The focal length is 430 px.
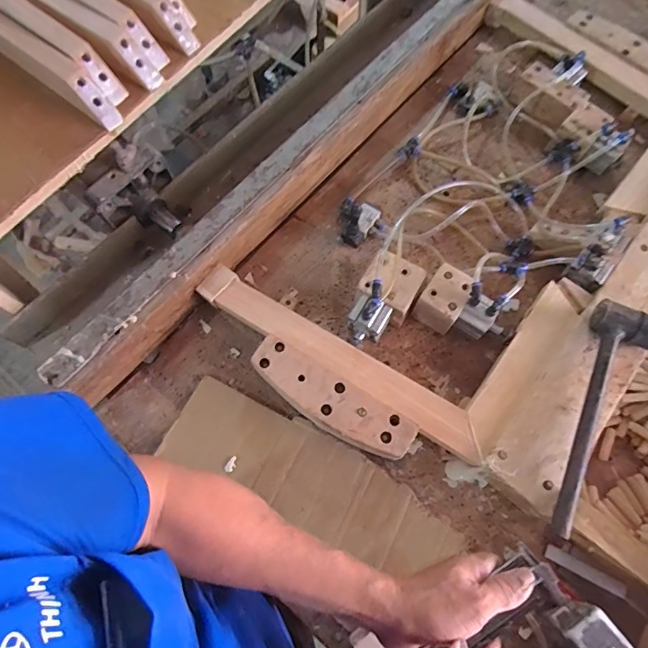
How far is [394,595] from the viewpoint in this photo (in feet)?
1.201

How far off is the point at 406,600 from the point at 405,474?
0.259 meters

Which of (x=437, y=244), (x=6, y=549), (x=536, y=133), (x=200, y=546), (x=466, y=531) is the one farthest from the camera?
(x=536, y=133)

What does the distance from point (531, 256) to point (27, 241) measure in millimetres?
1193

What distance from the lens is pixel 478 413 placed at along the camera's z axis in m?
0.601

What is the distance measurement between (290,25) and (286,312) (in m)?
1.664

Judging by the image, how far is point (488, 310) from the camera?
2.070 ft

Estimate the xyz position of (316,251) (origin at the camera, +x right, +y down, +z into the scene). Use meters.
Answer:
(-0.013, -0.124, 0.742)

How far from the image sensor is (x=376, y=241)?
0.748 metres

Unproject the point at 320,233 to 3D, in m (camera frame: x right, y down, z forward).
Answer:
(-0.006, -0.157, 0.748)

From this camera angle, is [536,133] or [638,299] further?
[536,133]

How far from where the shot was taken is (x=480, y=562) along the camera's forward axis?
0.415 meters

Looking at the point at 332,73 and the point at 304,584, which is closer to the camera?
the point at 304,584

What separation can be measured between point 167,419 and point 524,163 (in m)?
0.769

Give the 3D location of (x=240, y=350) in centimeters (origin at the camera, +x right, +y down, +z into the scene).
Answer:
(-13.2, 4.3, 68.5)

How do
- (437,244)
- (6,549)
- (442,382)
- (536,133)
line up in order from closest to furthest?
(6,549), (442,382), (437,244), (536,133)

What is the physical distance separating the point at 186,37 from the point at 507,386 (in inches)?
27.05

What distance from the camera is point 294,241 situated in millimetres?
751

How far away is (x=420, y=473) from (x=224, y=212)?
48.2 cm

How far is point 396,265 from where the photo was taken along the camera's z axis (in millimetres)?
653

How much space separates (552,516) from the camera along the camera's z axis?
1.749 feet

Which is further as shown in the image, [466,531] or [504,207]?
[504,207]

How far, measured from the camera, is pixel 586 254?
2.213 ft
